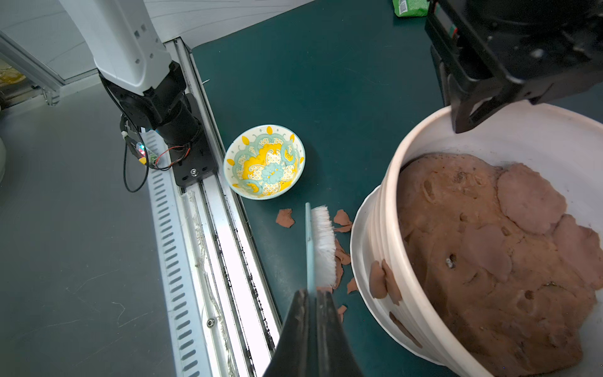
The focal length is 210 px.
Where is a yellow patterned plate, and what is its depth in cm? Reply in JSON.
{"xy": [264, 160], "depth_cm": 37.9}
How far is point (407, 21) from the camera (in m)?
0.528
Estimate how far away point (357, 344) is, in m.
0.264
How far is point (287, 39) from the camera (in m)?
0.536
